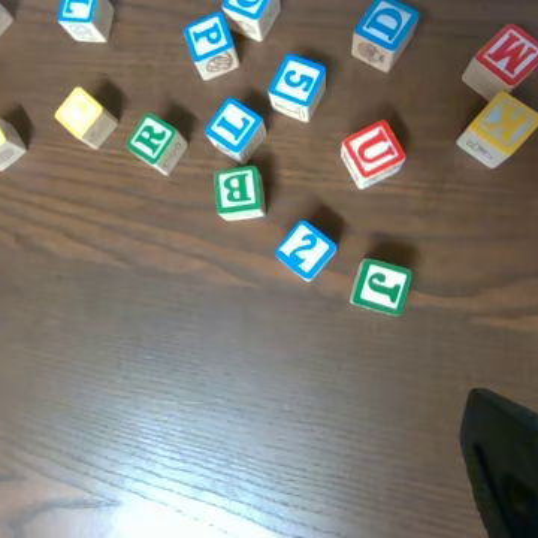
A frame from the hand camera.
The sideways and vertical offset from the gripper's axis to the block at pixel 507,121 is 18.5 cm right and 3.0 cm up.
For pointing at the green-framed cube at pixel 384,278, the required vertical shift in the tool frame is down.
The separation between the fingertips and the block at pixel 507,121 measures 29.7 cm.
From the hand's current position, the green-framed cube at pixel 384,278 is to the right.
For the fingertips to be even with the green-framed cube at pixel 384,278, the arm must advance 20.1 cm.
